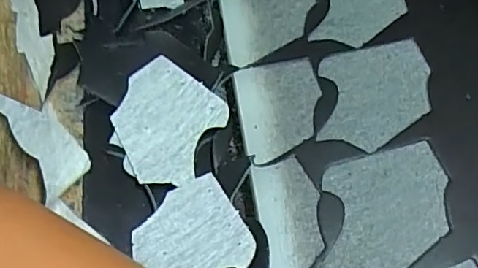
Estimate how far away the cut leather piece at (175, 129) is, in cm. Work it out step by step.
Edges: (201, 82), (140, 183)
True size ≈ 10.8 cm
Apparent size = √((201 − 140)² + (183 − 82)²) = 118 px
Focal length ≈ 520 px
Distance = focal length × true size / apparent size = 520 × 10.8 / 118 = 47.6 cm
